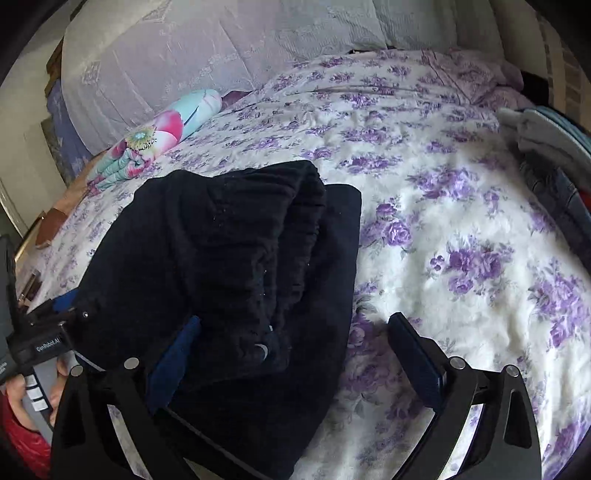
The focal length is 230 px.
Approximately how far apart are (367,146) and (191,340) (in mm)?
268

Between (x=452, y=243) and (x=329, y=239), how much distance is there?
0.086m

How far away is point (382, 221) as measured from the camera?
15.7 cm

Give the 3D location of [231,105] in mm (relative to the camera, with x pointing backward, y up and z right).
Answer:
(-648, 503, -226)

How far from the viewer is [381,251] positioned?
140mm

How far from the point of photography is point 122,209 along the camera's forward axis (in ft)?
1.099

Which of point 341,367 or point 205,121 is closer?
point 341,367

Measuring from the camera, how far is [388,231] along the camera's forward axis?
0.490ft

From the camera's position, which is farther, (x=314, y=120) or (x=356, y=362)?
(x=314, y=120)

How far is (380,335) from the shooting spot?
0.348ft

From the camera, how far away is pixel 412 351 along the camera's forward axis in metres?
0.078

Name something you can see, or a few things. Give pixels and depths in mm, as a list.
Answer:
- pants [338, 246]: 131 mm

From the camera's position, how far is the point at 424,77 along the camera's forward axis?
1.275 ft

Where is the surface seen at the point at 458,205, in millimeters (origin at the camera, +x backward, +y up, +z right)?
(-146, 37, 130)

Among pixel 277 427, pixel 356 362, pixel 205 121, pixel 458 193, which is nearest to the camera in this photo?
pixel 277 427

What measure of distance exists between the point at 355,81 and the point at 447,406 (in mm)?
610

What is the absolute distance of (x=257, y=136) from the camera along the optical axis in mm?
380

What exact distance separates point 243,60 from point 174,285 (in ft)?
2.578
